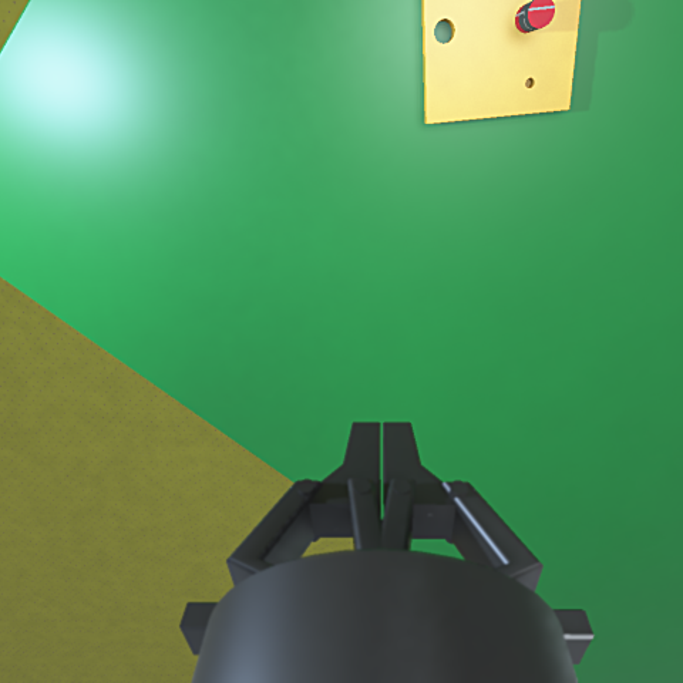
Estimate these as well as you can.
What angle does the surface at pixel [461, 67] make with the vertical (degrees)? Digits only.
90
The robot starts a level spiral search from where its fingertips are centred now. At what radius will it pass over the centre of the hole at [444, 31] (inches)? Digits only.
5.8
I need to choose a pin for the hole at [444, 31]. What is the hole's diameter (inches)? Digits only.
0.6
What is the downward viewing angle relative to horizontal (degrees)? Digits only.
62
